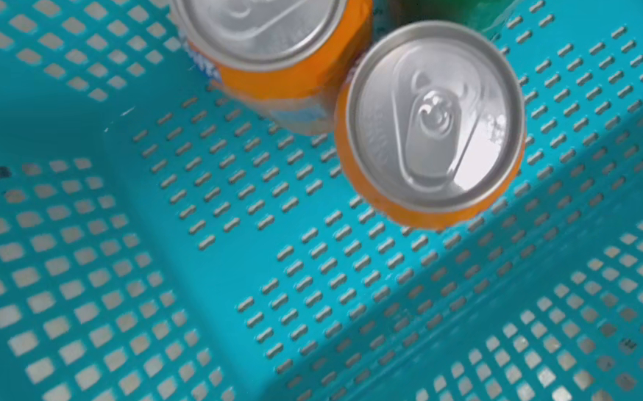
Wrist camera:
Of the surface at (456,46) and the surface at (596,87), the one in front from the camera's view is the surface at (456,46).
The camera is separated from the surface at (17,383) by 185 millimeters.
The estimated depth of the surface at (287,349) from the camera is 266 millimeters.
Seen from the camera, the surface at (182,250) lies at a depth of 271 millimeters.
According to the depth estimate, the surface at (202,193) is 269 millimeters from the camera.
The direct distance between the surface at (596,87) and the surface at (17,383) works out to 273 millimeters.
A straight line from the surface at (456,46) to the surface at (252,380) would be 194 millimeters long.
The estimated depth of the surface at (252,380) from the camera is 268 millimeters.
